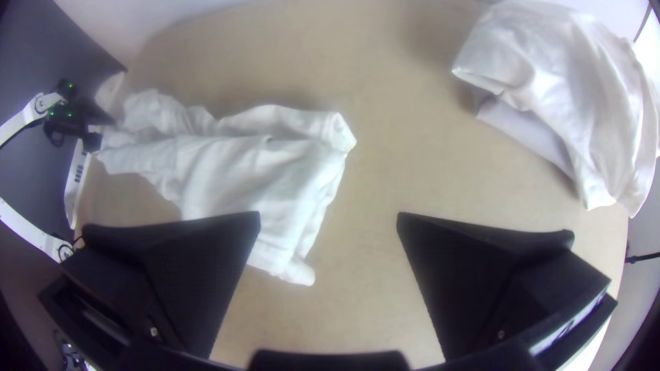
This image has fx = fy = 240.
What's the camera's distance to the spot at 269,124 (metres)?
around 0.247 m
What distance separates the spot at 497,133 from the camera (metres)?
around 0.211 m
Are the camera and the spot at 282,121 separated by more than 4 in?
yes
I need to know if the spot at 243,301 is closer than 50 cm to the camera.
yes
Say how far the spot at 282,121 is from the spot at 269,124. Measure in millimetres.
around 15 mm
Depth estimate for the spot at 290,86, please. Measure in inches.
around 11.7 in
